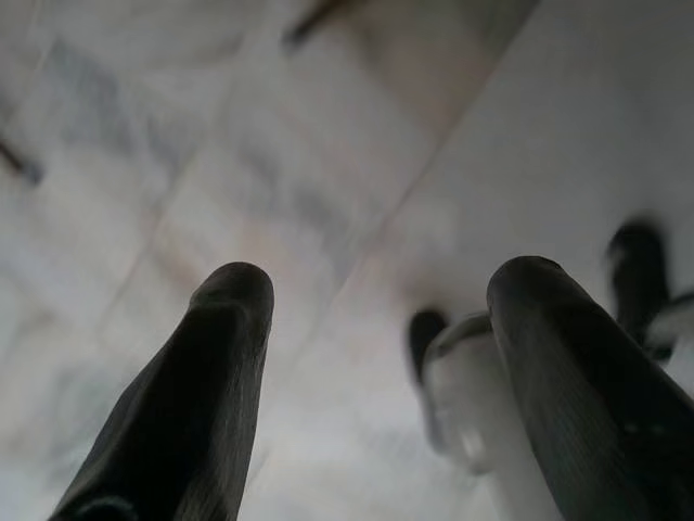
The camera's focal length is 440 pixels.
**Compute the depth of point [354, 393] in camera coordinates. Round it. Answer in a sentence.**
I'd estimate 0.62 meters.

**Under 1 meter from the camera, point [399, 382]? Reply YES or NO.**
YES

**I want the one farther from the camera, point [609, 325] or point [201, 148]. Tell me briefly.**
Point [201, 148], I'd say.

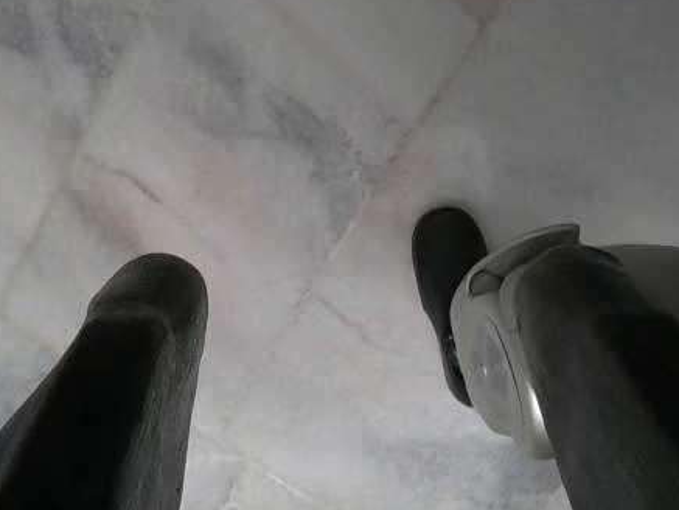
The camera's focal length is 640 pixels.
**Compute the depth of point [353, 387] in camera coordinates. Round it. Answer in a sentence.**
I'd estimate 0.63 meters.

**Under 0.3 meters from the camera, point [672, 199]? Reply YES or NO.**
NO

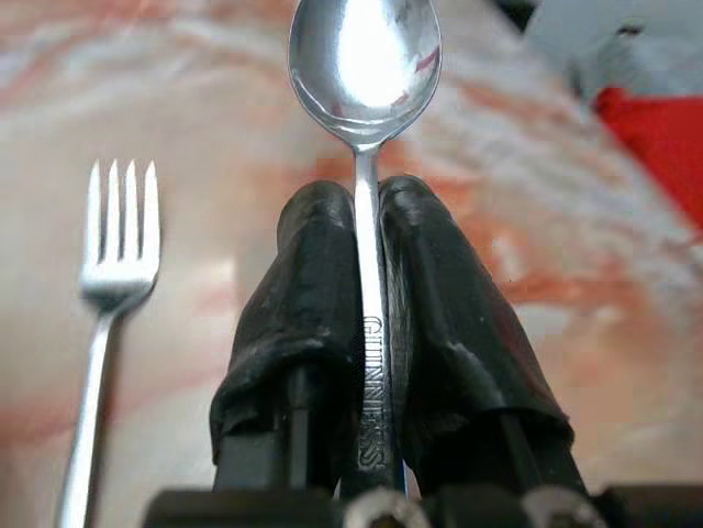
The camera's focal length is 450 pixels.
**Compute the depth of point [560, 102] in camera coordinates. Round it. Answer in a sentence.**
I'd estimate 0.30 meters.

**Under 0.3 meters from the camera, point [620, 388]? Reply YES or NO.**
YES

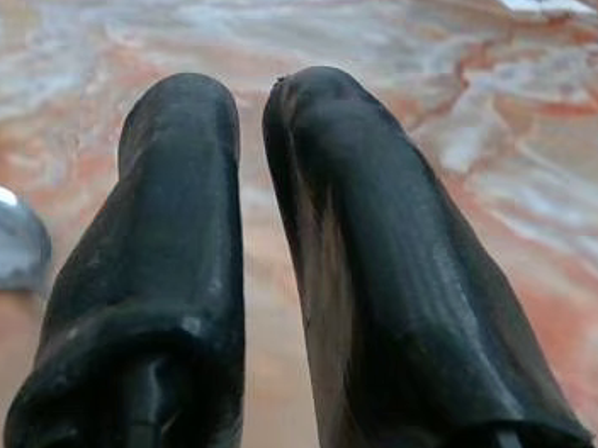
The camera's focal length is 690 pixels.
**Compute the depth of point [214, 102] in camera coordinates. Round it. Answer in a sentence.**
I'd estimate 0.09 meters.

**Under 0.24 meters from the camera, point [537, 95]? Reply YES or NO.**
NO

